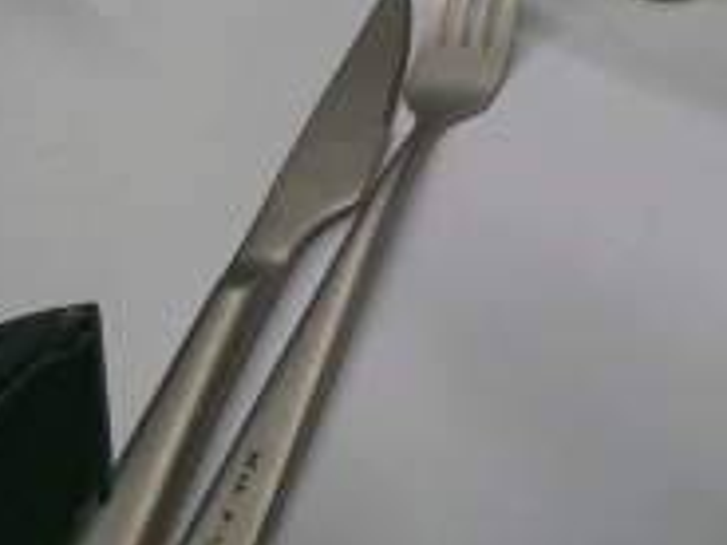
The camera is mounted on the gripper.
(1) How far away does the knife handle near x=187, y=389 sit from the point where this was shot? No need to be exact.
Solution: 0.16 meters
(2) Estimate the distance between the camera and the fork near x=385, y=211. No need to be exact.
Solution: 0.18 meters
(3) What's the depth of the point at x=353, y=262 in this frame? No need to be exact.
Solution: 0.18 meters
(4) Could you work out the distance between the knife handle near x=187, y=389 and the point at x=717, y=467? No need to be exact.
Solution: 0.09 meters
